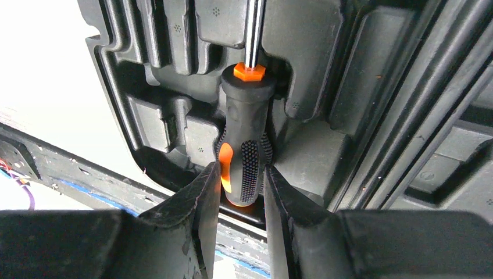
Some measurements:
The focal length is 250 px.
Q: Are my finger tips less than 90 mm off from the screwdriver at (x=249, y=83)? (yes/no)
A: yes
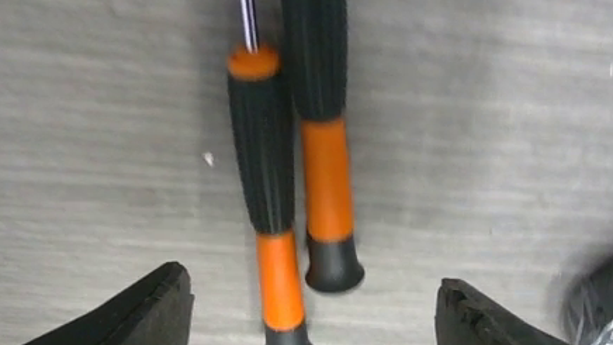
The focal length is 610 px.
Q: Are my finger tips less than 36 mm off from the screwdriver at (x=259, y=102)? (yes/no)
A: no
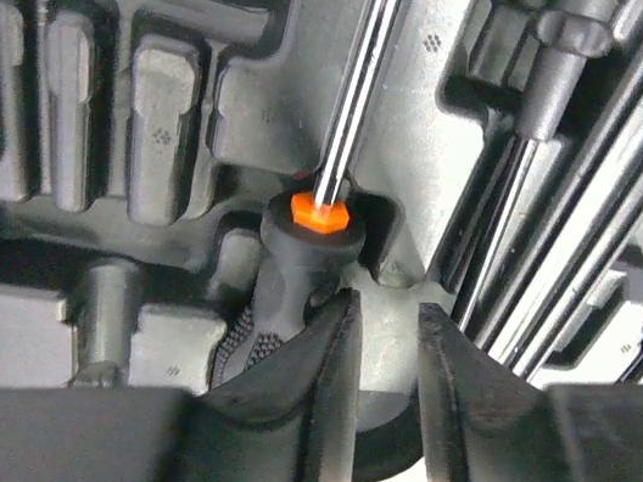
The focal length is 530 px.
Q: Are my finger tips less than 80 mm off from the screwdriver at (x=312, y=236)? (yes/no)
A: yes
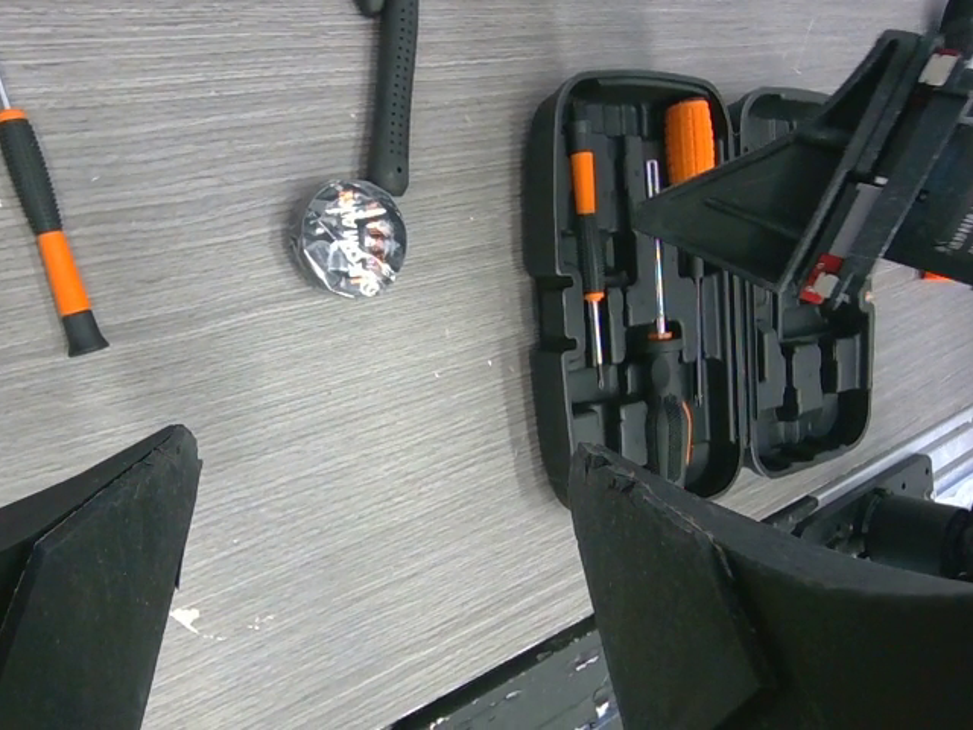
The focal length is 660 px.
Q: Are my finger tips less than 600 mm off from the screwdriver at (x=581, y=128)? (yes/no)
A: yes
